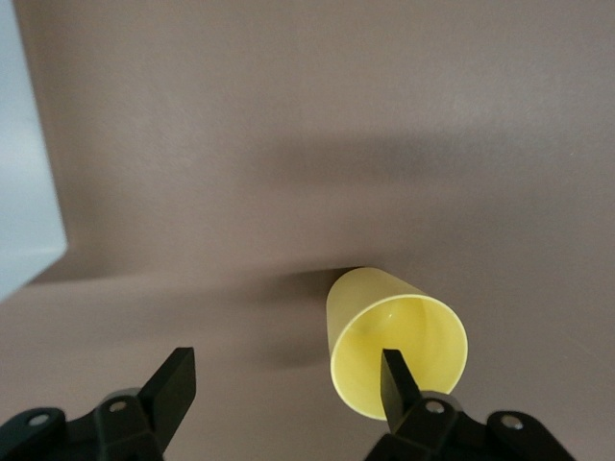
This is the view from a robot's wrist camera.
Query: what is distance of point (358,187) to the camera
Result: about 26.0 cm
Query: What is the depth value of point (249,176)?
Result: about 24.9 cm
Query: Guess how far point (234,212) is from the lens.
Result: about 25.3 cm
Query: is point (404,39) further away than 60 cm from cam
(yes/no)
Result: no
